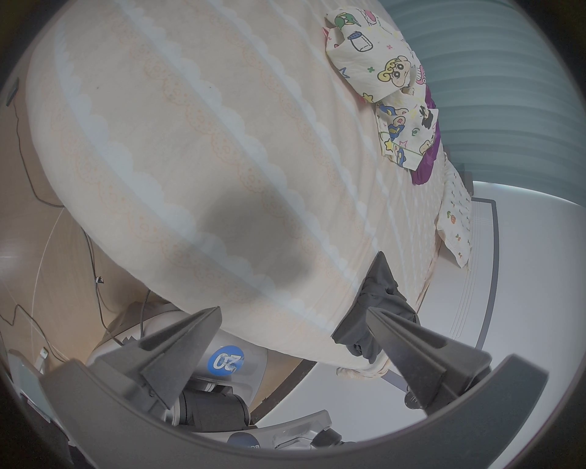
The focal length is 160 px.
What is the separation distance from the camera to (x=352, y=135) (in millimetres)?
179

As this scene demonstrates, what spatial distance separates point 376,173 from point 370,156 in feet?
0.10

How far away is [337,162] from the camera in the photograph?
0.562 ft

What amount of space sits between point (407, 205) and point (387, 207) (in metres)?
0.13

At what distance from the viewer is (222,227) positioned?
0.11m

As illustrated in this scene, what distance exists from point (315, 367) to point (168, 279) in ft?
3.71

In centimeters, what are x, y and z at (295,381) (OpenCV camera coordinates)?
(2.1, 98.2, 82.5)

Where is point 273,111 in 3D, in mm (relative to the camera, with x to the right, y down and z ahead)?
(-16, -107, 117)

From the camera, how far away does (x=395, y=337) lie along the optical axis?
5.9cm

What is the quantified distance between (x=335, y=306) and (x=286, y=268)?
0.12 m

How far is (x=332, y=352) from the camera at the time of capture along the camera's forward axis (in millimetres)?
252

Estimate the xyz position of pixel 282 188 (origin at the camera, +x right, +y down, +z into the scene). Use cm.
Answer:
(-0.9, -4.0, 13.6)

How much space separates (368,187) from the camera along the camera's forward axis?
215 millimetres

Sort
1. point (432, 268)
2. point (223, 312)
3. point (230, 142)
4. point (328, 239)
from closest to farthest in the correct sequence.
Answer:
1. point (230, 142)
2. point (223, 312)
3. point (328, 239)
4. point (432, 268)

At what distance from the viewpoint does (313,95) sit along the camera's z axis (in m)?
0.14

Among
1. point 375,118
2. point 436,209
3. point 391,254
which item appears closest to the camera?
point 375,118

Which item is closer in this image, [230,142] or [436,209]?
[230,142]

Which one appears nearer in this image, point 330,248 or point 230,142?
point 230,142

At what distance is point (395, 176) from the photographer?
0.27 m

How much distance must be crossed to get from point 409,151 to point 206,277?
403 millimetres

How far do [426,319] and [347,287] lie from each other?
34.41 inches

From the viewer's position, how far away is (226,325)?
0.13m
